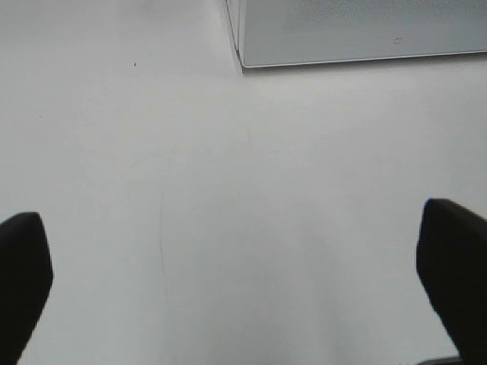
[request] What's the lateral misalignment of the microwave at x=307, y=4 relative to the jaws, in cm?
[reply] Right by 7.7 cm.
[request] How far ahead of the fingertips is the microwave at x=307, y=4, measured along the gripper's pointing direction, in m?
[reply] 0.386 m.
